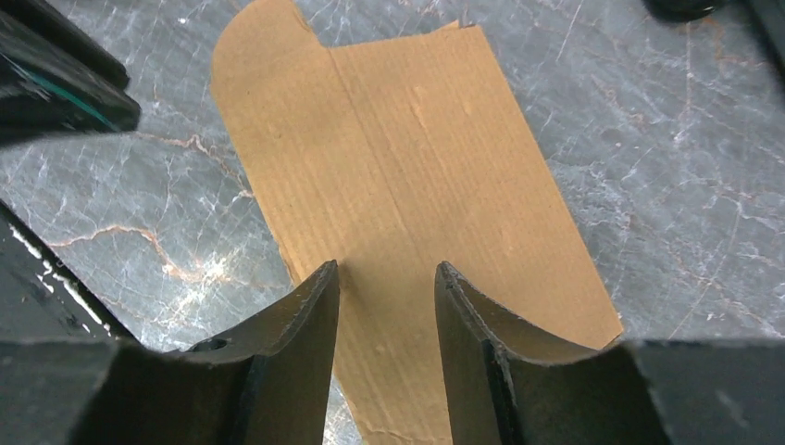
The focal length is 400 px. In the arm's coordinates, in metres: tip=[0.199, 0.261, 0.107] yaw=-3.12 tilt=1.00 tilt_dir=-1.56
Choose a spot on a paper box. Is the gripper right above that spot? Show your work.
Paper box: at (408, 167)
Spot straight below the gripper: (386, 268)
Gap right in the image ≈ 0.010 m
Gap up in the image ≈ 0.042 m
Image right, in the arm's axes = (cos(yaw), sin(yaw)) = (cos(-3.12), sin(-3.12)) = (-1.000, -0.022)
Image up, in the arm's axes = (-sin(yaw), cos(yaw)) = (0.022, -1.000)
Move = gap right * image right + gap up * image up = 0.010 * (-1.000, -0.022) + 0.042 * (0.022, -1.000) = (-0.009, -0.042) m
Goal = tip + move = (0.199, 0.261) + (-0.009, -0.042) = (0.190, 0.219) m
Length of the move = sqrt((-0.009)^2 + (-0.042)^2) = 0.043 m
Lined up (within 0.02 m)? 0.043 >= 0.02, so no
